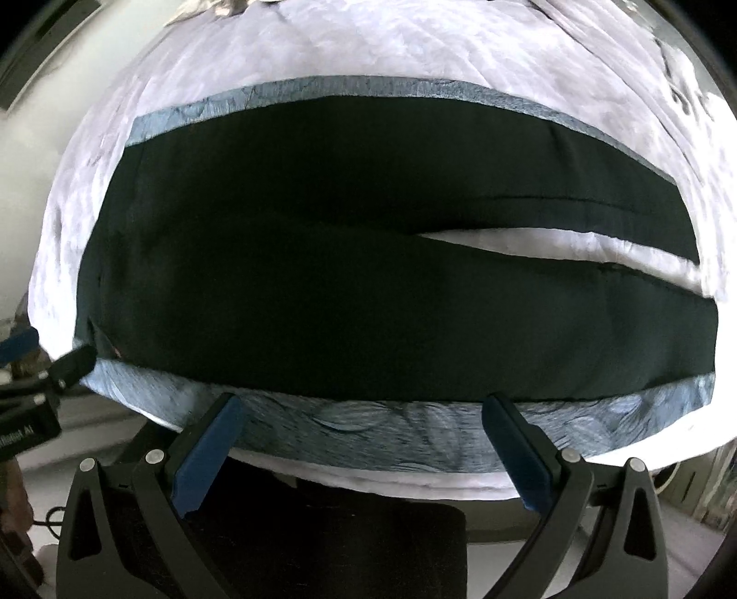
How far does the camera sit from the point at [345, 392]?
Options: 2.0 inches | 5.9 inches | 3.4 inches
5.9 inches
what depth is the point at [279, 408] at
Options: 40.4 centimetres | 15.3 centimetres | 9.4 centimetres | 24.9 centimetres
15.3 centimetres
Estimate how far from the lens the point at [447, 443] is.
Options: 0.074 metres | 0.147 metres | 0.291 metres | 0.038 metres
0.147 metres
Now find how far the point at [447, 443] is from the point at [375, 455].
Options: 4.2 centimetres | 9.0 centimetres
4.2 centimetres
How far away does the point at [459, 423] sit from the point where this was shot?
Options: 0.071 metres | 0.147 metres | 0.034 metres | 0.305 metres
0.147 metres
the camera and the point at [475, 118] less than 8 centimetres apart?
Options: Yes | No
No
